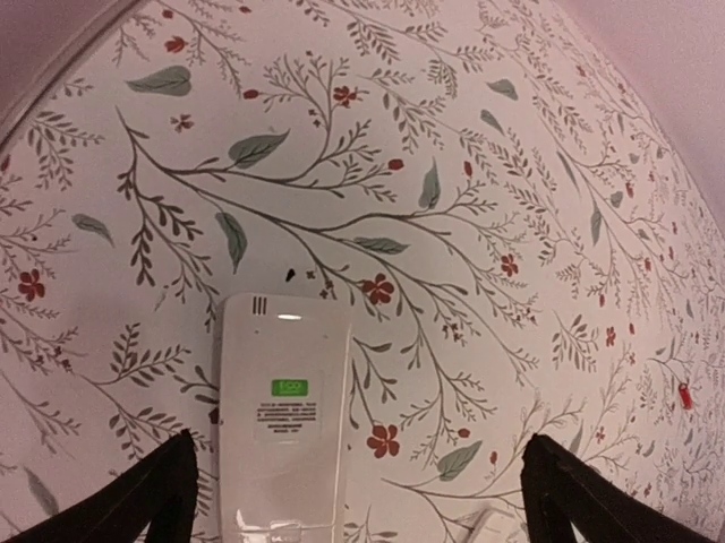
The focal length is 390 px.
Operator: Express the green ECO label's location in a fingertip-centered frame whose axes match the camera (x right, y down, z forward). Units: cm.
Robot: -3.0, -0.4, 5.3
